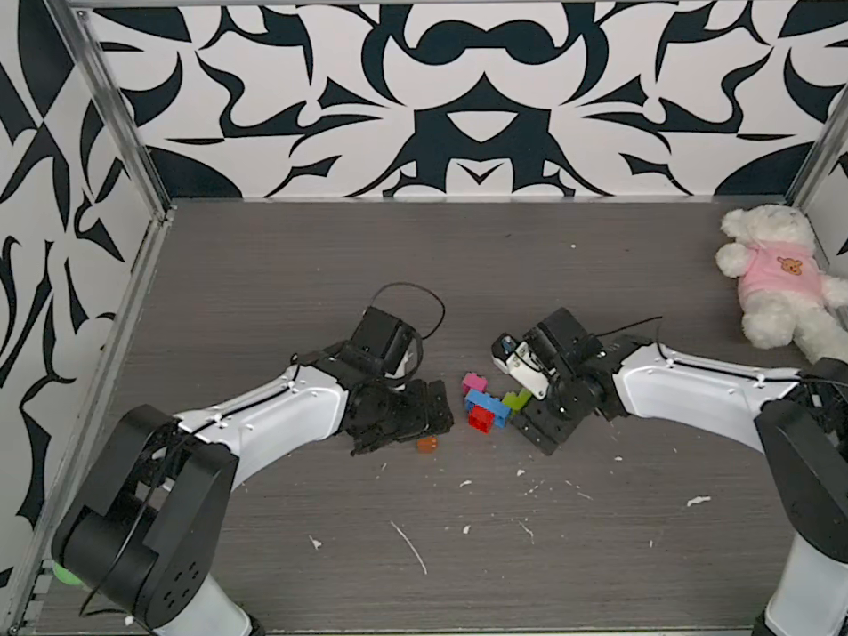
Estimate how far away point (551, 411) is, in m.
0.850
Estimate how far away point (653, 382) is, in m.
0.632
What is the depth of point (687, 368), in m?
0.616
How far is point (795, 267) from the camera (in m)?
1.021
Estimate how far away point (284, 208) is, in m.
1.243
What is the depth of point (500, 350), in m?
0.870
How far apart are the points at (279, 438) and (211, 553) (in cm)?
10.5
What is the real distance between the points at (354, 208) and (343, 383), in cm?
64.8
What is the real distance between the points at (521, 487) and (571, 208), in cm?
55.3
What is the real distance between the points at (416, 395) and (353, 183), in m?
0.535
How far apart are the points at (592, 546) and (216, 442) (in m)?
0.548
